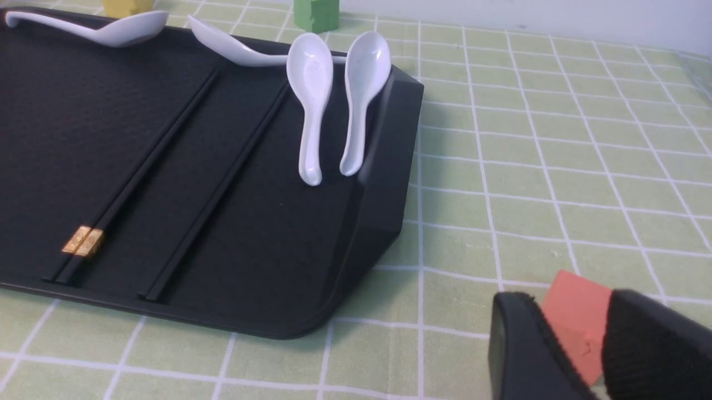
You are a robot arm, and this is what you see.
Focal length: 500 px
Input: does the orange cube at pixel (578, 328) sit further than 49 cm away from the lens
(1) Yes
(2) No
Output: (2)
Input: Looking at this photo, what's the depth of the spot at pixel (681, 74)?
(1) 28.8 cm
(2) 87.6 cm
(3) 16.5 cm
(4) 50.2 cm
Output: (4)
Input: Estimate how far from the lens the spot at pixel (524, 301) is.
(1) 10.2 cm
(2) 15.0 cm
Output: (1)
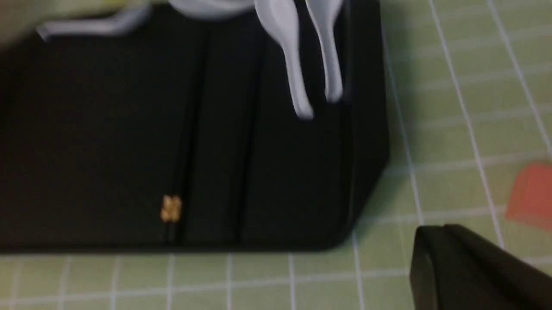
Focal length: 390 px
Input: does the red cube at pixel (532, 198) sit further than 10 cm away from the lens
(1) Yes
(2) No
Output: (1)
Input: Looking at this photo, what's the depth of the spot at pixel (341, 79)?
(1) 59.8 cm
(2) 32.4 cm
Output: (2)
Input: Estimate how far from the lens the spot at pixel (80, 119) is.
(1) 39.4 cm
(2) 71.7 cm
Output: (1)
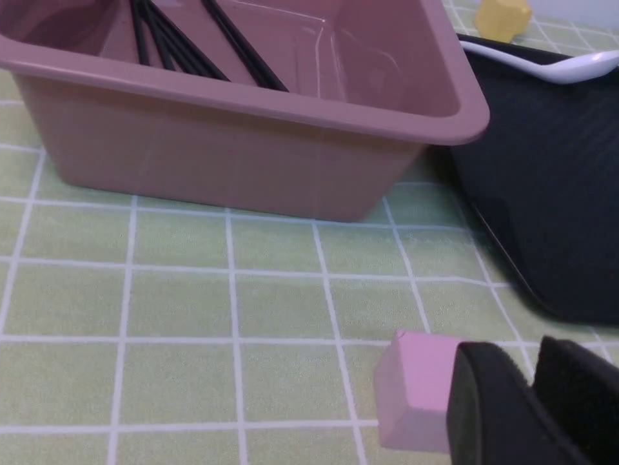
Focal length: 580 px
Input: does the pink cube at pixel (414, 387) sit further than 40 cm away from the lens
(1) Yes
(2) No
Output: (2)
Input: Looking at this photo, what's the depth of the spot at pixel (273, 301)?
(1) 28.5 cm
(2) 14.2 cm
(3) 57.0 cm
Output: (1)
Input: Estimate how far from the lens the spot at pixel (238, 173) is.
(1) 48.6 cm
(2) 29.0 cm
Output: (2)
